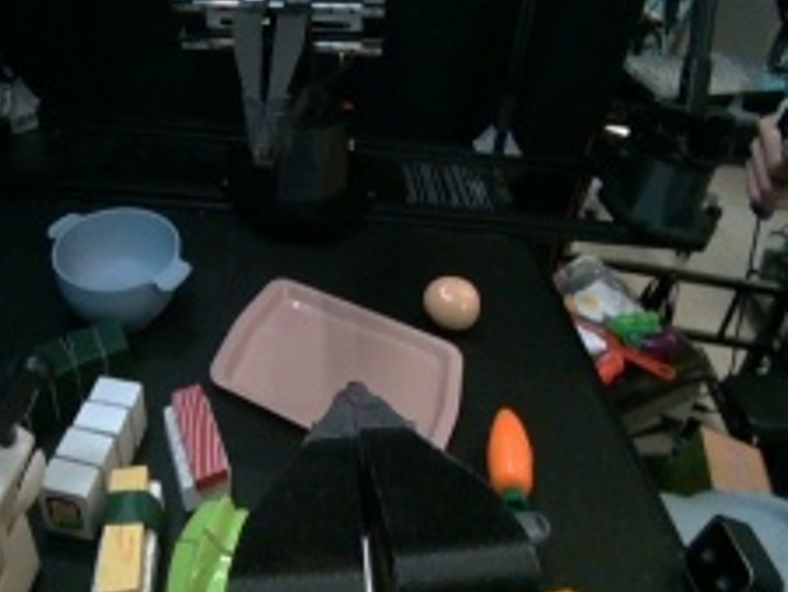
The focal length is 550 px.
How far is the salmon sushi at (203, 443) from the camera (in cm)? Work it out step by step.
Real span ≈ 3.7 cm
Opposite edges: (171, 453), (222, 438)
Span in pixels = √((222 − 171)² + (453 − 438)²) = 53 px
Depth = focal length × real span / span in pixels = 550 × 3.7 / 53 = 38.4 cm
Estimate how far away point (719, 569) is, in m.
0.372
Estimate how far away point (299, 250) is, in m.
0.618
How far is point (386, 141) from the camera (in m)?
0.813
